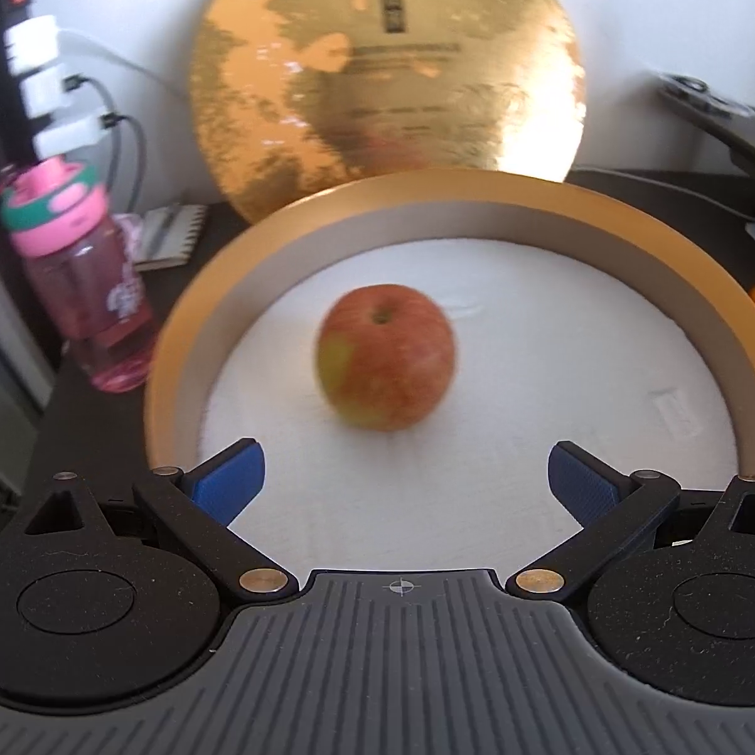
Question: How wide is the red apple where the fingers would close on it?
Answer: approx. 7 centimetres

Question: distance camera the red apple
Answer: approx. 23 centimetres

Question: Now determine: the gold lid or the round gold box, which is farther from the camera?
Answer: the gold lid

